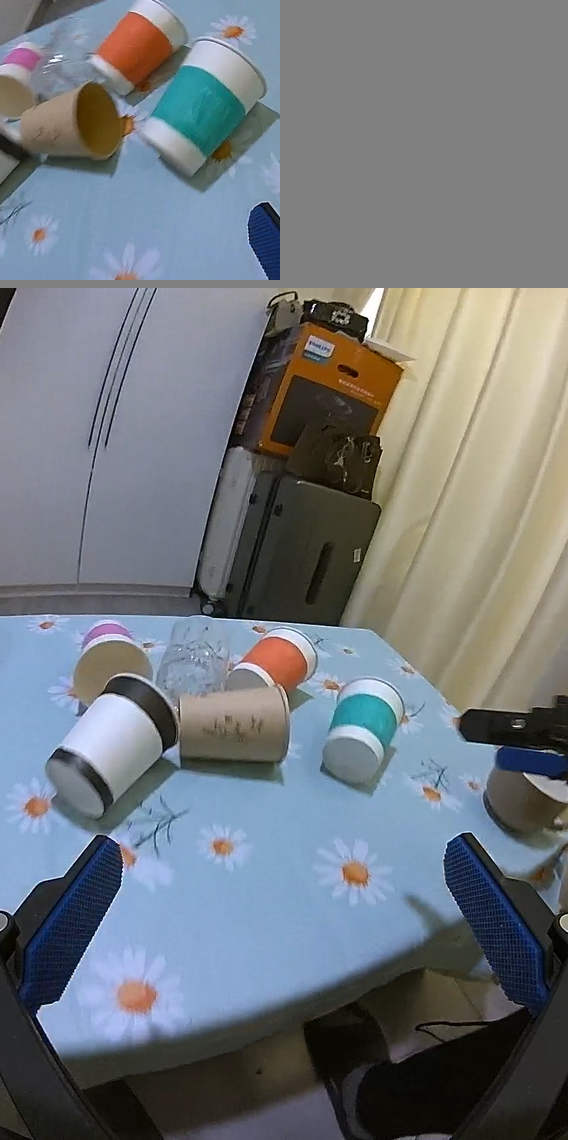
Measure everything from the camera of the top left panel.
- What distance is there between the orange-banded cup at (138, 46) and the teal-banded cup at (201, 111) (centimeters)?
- 11.5 cm.
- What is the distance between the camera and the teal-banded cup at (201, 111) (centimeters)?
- 21.6 cm.
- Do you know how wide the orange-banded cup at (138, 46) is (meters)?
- 0.062 m.
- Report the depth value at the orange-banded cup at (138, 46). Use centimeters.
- 30.2 cm.
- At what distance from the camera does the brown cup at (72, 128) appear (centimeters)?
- 26.0 cm.
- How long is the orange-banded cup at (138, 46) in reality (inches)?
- 3.8 in.
